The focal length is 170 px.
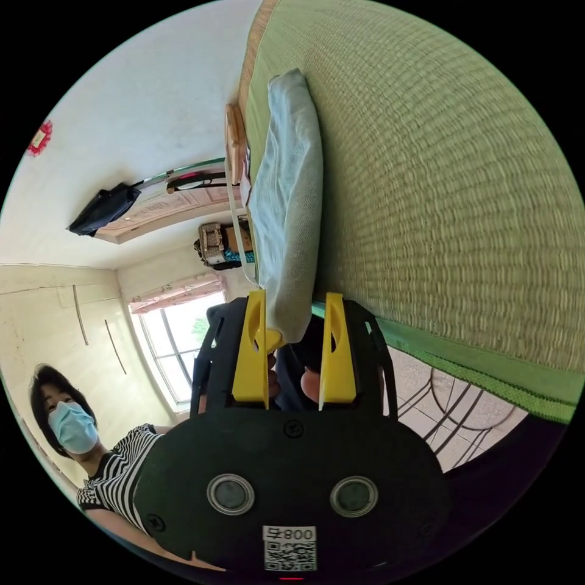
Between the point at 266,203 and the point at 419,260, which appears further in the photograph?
the point at 266,203

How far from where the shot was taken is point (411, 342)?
121 millimetres

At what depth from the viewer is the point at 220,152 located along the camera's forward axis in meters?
1.051

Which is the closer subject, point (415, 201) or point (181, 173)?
point (415, 201)

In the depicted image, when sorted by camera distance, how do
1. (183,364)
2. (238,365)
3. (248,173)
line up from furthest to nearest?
(183,364)
(248,173)
(238,365)

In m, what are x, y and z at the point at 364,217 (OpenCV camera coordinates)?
(0.068, -0.077, 0.145)

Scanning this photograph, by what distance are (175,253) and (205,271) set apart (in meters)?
0.744

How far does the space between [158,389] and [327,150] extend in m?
5.104

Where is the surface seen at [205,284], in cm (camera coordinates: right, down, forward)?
(-181.8, -26.4, 320.3)

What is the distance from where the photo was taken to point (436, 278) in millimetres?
89

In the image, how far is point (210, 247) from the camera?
242.5cm

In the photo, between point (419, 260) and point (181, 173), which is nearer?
point (419, 260)

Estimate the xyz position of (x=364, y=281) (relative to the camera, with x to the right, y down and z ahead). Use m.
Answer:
(0.073, -0.017, 0.166)

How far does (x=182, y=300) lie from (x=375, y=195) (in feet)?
12.488

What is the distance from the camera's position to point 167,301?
3.006m

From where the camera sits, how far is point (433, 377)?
2.138 feet

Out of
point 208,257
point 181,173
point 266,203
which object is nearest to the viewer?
point 266,203

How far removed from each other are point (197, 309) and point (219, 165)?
2998mm

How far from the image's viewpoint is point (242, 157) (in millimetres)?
699

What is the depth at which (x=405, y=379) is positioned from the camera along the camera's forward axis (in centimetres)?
87.0

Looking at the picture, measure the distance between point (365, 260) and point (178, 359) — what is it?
4.551m

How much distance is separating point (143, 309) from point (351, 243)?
4.294m

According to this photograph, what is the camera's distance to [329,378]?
0.219 ft
